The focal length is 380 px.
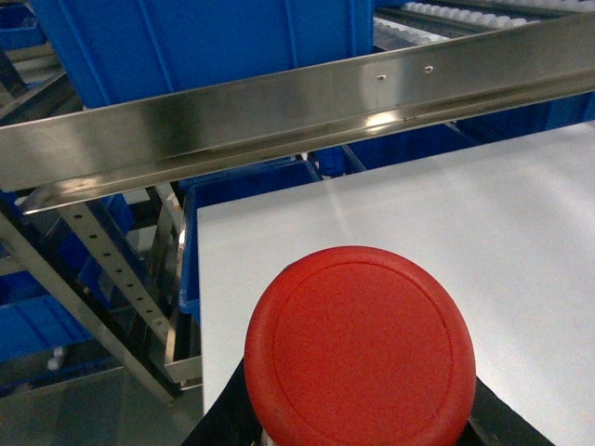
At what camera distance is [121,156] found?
0.404 meters

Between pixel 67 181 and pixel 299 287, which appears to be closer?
pixel 299 287

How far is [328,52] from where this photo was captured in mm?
405

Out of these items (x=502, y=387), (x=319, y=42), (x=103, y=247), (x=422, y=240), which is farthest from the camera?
(x=103, y=247)

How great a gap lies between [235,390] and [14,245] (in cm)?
66.6

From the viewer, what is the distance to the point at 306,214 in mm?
494

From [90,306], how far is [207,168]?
0.478 meters

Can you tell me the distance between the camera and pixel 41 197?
0.430 m

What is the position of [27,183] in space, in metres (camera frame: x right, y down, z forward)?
(-0.297, -0.048, 0.401)

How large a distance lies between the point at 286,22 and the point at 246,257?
256mm

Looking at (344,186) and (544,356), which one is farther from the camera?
(344,186)

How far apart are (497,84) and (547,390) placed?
0.345 meters

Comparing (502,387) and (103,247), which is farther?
(103,247)

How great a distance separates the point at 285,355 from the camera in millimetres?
61

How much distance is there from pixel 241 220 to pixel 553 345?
367 mm

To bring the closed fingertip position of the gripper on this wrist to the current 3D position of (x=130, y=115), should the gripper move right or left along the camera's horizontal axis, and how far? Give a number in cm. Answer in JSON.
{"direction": "left", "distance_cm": 18.4}

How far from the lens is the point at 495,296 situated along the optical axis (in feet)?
1.262

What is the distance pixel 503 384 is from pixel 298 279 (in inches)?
12.99

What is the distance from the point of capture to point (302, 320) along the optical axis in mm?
64

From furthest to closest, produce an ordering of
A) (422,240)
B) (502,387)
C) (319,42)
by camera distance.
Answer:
(422,240) > (319,42) > (502,387)

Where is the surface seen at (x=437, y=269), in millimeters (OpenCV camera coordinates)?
(144, 46, 414)

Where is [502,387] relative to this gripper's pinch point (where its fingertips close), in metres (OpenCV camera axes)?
(0.159, 0.114, 0.220)

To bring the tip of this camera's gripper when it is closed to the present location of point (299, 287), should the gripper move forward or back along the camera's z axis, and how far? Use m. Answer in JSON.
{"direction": "back", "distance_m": 0.032}

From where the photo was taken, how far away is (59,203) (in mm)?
427

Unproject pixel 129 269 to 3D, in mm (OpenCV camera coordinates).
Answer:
(-339, 80, 722)

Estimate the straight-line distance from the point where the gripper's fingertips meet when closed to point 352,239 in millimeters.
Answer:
359

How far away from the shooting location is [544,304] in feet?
1.227
